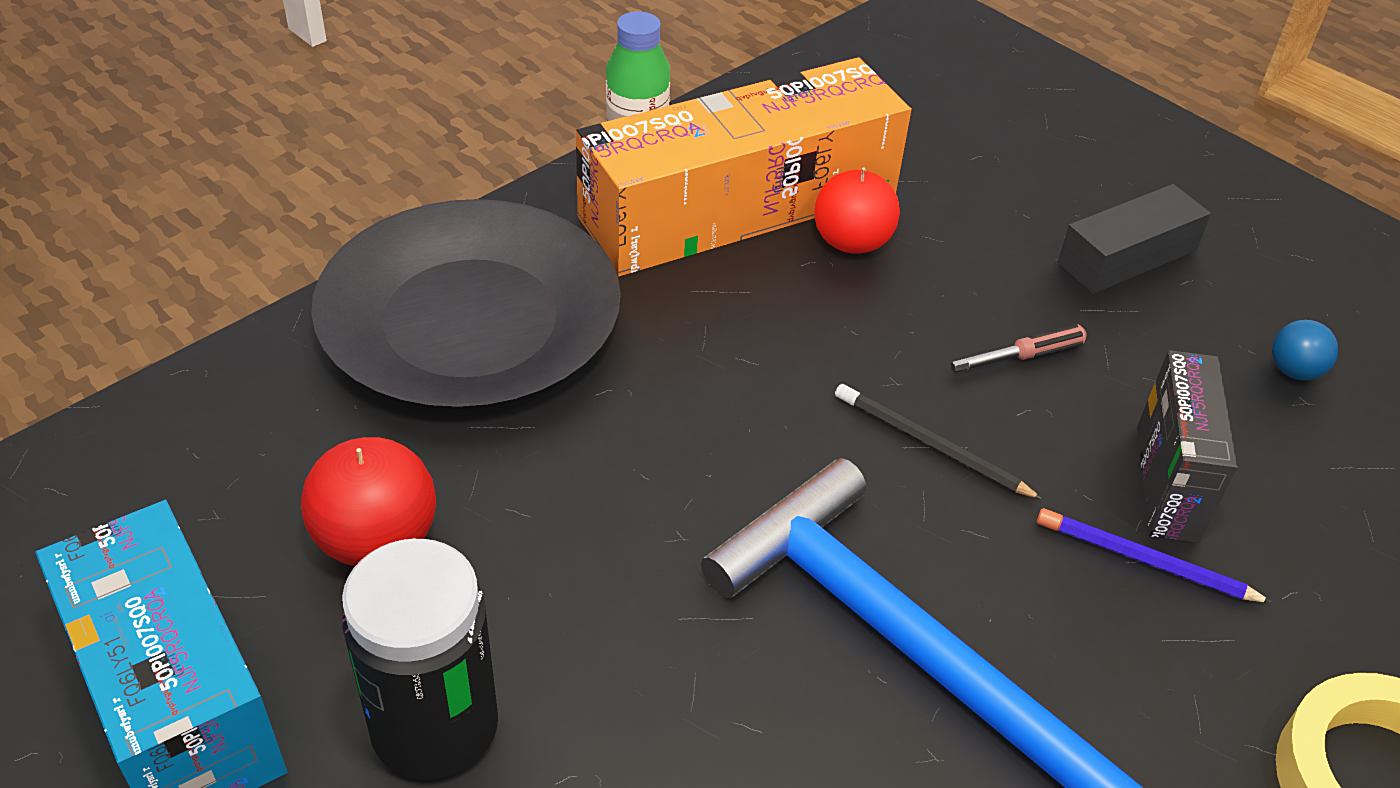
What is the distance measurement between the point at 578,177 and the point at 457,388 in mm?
195

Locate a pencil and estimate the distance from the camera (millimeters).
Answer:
(934, 441), 854 millimeters

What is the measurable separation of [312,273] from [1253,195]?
150.8 cm

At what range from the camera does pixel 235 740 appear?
0.65 meters

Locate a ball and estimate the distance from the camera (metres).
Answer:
[1305,350], 0.890 metres

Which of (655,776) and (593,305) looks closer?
(655,776)

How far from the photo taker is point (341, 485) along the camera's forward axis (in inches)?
29.00

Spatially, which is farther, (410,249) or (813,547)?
(410,249)

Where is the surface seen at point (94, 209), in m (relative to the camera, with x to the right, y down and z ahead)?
(-0.983, -0.299, 2.239)

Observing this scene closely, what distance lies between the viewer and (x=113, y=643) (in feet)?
2.14

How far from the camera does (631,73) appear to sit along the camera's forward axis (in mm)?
972

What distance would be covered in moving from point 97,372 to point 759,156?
1395 millimetres

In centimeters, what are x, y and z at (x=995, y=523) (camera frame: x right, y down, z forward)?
(17.6, 7.7, 82.2)

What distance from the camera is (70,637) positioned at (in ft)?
2.14

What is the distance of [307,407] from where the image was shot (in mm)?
861

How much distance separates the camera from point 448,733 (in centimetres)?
65.9

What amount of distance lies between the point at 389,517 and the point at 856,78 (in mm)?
484

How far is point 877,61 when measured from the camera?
1159 mm

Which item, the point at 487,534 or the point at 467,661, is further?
the point at 487,534
